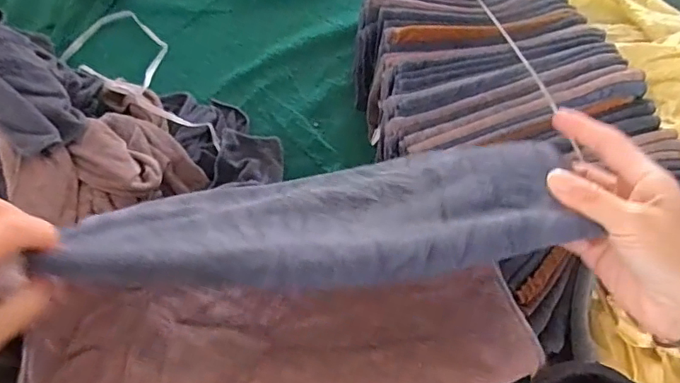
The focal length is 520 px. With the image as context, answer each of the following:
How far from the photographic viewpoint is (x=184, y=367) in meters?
0.352

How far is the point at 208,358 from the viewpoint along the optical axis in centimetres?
35.8

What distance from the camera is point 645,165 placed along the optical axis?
0.318 meters

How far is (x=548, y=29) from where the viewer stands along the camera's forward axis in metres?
0.785

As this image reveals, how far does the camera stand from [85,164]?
69.1 cm

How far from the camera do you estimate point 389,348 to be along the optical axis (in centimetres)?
37.5

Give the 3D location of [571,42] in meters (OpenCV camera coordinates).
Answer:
(0.342, -0.221, 0.766)

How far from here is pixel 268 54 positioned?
0.962 meters

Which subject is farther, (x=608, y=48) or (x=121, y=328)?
(x=608, y=48)

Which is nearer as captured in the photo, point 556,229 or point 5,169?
point 556,229

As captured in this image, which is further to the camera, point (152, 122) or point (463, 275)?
point (152, 122)

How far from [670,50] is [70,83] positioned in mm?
988

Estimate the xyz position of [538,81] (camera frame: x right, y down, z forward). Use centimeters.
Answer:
(27.6, -15.2, 71.9)

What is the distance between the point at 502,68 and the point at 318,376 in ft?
1.774

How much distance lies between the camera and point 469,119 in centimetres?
69.6

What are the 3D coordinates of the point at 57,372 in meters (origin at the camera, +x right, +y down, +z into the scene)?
(-0.178, 0.114, 0.327)

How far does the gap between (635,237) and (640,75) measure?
0.527 meters

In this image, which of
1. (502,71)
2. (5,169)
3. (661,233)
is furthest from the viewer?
(502,71)

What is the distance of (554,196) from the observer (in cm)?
32.7

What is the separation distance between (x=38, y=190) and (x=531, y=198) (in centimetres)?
59.7

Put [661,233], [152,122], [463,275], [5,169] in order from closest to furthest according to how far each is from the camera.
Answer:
1. [661,233]
2. [463,275]
3. [5,169]
4. [152,122]

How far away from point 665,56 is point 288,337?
878mm

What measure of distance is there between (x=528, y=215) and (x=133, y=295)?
27.4cm
